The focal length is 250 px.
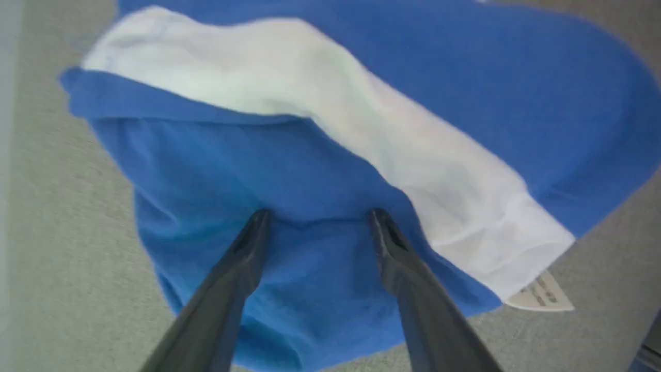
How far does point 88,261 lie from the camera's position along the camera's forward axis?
0.544 feet

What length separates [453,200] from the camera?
0.338ft

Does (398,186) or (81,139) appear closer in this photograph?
(398,186)

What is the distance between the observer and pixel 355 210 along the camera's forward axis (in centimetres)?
10.8

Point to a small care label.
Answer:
(539, 296)

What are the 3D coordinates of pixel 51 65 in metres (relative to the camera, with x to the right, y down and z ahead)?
(-0.187, -0.075, 0.158)

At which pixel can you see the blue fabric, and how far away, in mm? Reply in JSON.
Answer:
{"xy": [310, 155], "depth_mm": 103}

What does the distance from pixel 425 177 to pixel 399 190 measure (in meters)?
0.012

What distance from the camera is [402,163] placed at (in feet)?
0.339

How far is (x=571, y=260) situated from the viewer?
136mm

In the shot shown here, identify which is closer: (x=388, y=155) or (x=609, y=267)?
(x=388, y=155)

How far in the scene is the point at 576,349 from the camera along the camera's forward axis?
146mm

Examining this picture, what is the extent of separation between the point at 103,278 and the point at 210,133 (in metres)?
0.148

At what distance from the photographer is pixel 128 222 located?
0.156m

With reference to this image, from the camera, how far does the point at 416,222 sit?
0.108m

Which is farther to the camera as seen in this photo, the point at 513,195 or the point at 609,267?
the point at 609,267

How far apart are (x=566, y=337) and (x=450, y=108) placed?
0.532 feet

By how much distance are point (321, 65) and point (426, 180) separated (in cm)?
6.2

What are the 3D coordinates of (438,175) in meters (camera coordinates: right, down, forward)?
(0.044, -0.001, 0.103)
